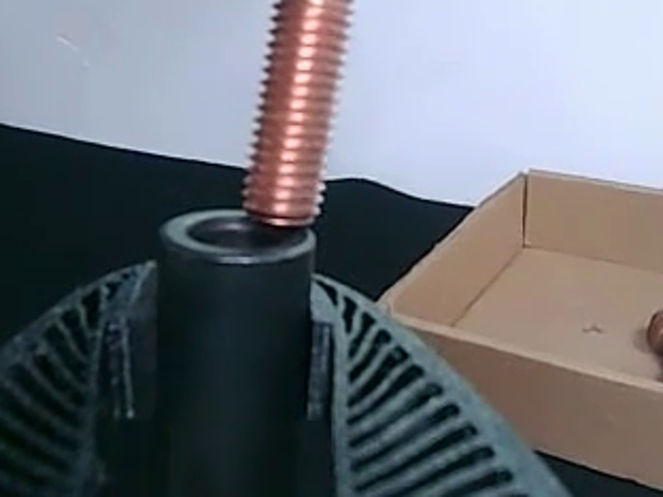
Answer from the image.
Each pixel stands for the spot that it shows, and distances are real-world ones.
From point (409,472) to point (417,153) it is 45.6 cm.
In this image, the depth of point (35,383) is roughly 10.2 cm.
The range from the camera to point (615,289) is 44.3 cm.
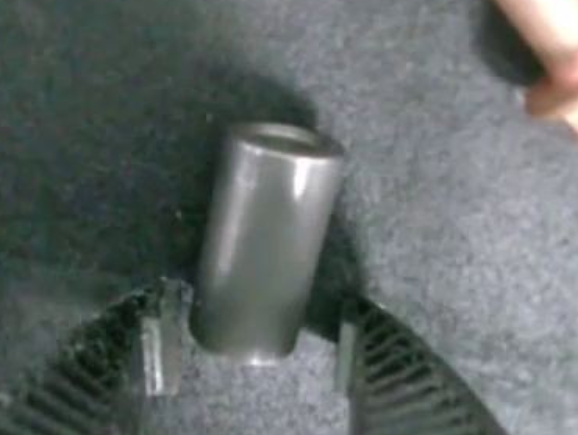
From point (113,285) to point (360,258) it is 4.4 cm.
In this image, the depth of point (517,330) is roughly 12.8 cm.
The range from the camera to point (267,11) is 10.7 cm.
